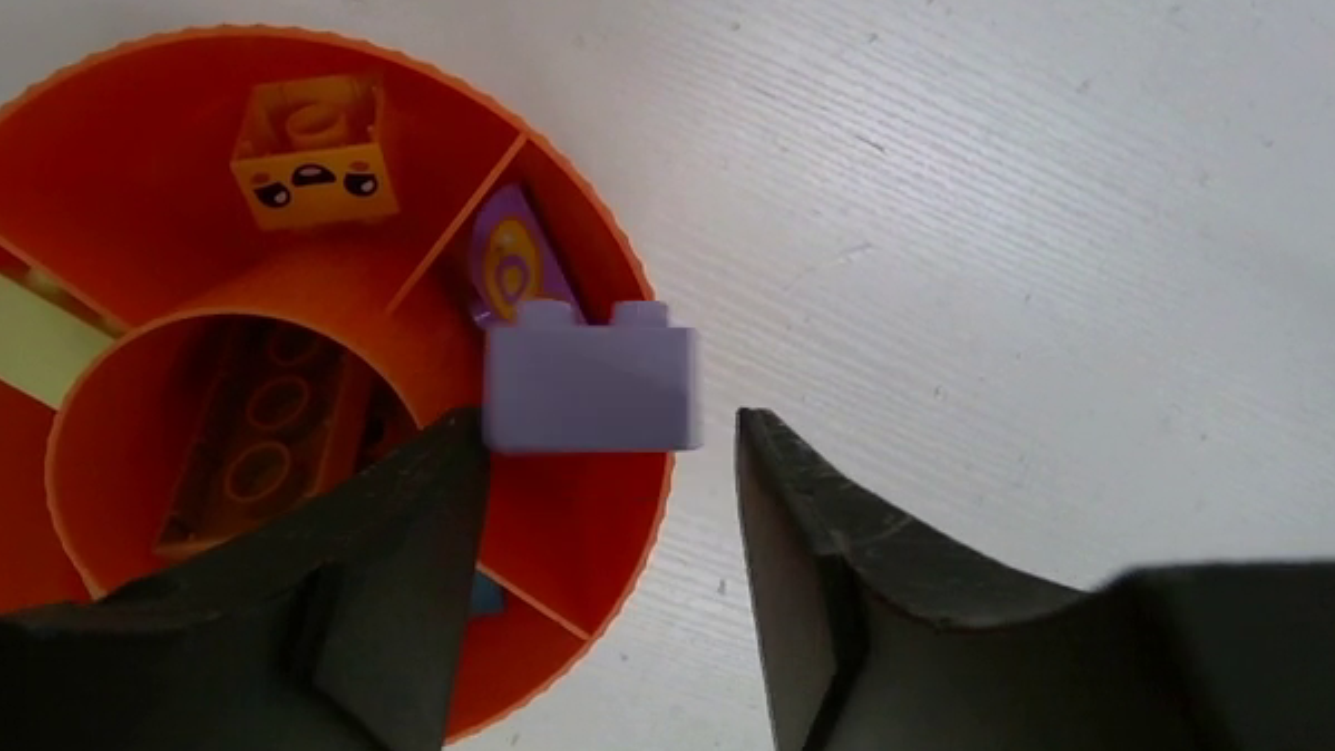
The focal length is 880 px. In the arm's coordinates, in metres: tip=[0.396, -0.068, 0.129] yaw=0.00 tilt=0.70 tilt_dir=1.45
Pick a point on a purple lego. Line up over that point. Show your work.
Purple lego: at (589, 382)
Going straight down, the gripper lands at: (580, 312)
Gap right in the image ~ -0.003 m
Gap up in the image ~ 0.013 m (as if seen from straight overhead; perspective puts the point's pixel below the landing spot)
Image right, in the arm's axes = (cos(yaw), sin(yaw)) = (cos(0.00), sin(0.00)) = (1.000, 0.000)
Image up, in the arm's axes = (-sin(yaw), cos(yaw)) = (0.000, 1.000)
Move = gap right * image right + gap up * image up = -0.003 * (1.000, 0.000) + 0.013 * (0.000, 1.000) = (-0.003, 0.013) m
New position = tip + move = (0.396, -0.068) + (-0.003, 0.013) = (0.393, -0.055) m
Length of the move = sqrt((-0.003)**2 + 0.013**2) = 0.013 m
Lined up to begin with (within 0.02 m)? 0.013 < 0.02, so yes
